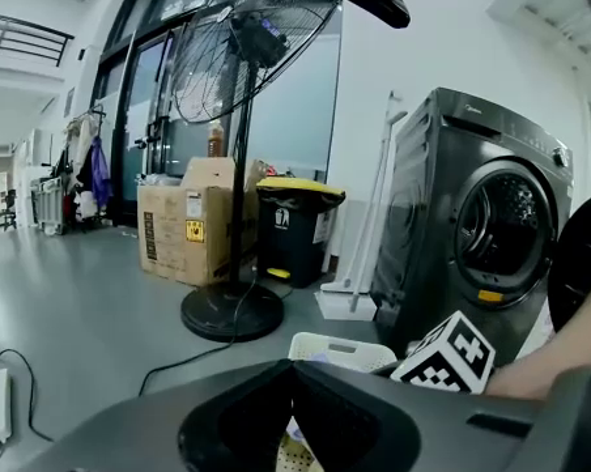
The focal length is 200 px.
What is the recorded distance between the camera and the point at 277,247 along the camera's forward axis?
42.04 inches

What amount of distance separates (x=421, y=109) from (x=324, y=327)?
0.861 m

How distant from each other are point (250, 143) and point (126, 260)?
1.359 m

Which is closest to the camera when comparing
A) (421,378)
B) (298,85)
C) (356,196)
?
(421,378)

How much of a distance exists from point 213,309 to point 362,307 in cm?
60.8

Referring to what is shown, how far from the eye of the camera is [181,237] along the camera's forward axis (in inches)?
33.35

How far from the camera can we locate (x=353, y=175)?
46.71 inches

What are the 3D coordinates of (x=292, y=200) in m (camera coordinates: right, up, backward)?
(-0.015, 0.171, -0.950)

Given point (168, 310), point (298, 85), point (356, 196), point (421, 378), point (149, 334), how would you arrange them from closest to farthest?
point (421, 378)
point (149, 334)
point (168, 310)
point (356, 196)
point (298, 85)

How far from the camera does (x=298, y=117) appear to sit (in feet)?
5.026

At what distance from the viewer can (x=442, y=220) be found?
0.469 m

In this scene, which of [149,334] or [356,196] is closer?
[149,334]

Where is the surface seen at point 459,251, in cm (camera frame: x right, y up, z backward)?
(46.6, -3.2, -47.0)

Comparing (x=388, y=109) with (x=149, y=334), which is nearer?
(x=149, y=334)

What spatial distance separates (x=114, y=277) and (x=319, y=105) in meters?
1.852

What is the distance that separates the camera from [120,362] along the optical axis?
375mm

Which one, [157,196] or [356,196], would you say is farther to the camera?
[356,196]

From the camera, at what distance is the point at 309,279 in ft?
3.532

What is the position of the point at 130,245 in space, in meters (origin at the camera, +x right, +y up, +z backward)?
(-1.441, -0.042, -1.417)

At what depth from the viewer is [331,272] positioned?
131.7 centimetres

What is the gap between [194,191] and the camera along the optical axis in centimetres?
79.0

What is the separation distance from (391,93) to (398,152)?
270 mm

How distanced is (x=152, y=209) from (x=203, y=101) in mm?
1435
